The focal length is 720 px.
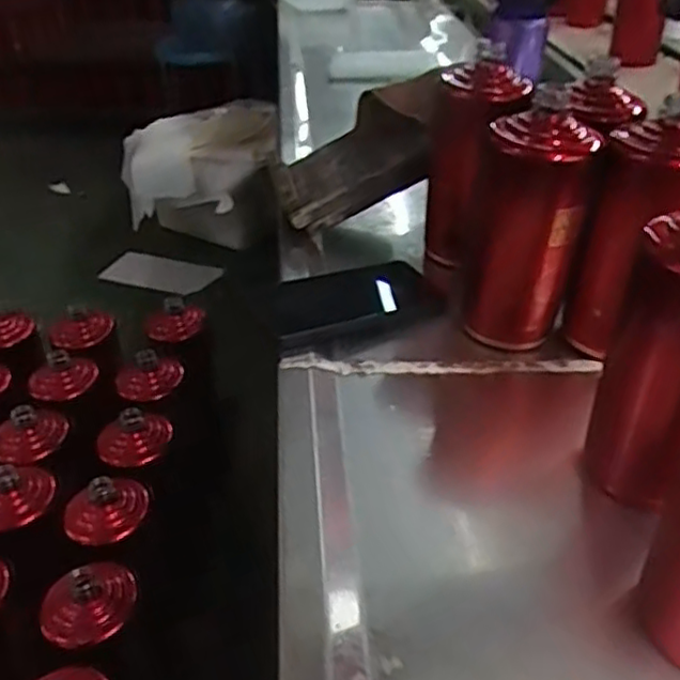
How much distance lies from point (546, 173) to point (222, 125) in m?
1.56

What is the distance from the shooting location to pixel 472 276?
24.49 inches

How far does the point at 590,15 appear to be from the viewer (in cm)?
156.0

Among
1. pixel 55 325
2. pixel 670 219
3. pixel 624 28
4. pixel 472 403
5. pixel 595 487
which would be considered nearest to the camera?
pixel 670 219

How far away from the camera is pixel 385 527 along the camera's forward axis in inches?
24.63

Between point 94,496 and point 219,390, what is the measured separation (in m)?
0.37

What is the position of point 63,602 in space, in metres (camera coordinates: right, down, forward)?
(-0.229, 0.218, 0.597)

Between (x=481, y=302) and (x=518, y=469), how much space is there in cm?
14.7

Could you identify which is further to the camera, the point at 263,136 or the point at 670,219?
the point at 263,136

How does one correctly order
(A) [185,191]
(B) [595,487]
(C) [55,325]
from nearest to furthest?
(B) [595,487]
(C) [55,325]
(A) [185,191]

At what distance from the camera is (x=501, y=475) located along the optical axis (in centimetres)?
61.8

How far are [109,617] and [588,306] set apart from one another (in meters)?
0.46

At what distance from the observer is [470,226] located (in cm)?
61.7

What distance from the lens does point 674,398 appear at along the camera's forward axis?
415 millimetres

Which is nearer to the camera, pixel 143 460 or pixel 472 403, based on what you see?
pixel 472 403

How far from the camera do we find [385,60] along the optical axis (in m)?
1.34

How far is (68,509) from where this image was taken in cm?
68.7

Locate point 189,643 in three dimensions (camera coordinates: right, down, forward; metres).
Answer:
(-0.155, 0.313, 0.743)

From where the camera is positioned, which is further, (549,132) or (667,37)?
(667,37)

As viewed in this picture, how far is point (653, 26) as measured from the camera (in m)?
1.22

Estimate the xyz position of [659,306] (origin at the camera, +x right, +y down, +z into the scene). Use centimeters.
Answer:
(17.7, -1.9, 39.9)

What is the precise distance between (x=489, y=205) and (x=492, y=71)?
5.15 inches

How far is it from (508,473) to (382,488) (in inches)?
4.32
